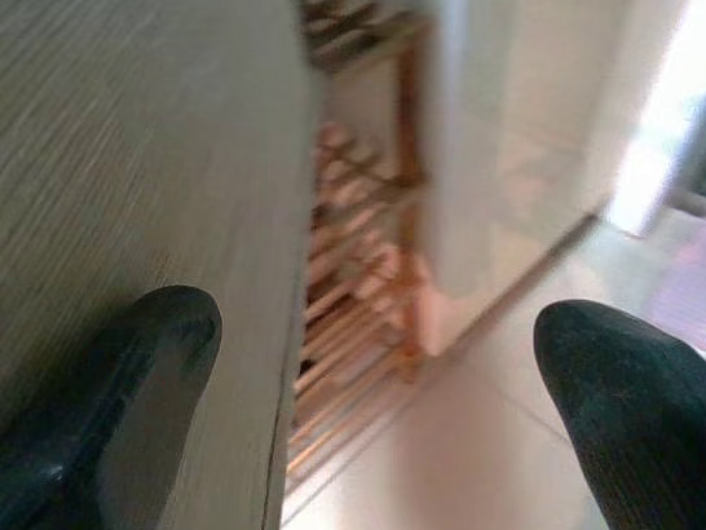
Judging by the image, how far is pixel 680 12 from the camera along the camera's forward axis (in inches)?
29.37

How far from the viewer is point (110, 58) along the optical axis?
0.312 ft

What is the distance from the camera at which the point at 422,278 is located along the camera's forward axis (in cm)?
69.5

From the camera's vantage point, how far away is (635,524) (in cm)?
7.2

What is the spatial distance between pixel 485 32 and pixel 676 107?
573 mm

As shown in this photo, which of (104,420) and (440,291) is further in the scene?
(440,291)

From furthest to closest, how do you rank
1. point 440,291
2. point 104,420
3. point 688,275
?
point 688,275 → point 440,291 → point 104,420

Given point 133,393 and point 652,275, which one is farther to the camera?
point 652,275

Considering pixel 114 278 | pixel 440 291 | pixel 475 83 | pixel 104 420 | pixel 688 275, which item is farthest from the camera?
pixel 688 275

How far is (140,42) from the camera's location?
105mm

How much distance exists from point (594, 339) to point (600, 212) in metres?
1.058

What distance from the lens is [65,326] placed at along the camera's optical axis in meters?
0.081

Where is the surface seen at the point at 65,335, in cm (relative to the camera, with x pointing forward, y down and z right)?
(8.0, 1.1, -4.5)

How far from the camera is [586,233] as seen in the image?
1026 mm

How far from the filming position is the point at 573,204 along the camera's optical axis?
0.873 meters

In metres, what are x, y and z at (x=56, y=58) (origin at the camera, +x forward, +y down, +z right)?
(0.082, -0.033, -0.048)

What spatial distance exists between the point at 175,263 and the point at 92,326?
2.7cm

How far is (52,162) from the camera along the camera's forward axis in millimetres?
80

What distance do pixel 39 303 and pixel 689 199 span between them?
47.75 inches

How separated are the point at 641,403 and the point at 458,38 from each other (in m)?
0.418

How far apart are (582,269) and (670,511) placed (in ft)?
3.223

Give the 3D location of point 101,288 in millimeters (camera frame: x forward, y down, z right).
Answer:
(90, 4, -44)

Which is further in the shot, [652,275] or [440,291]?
[652,275]
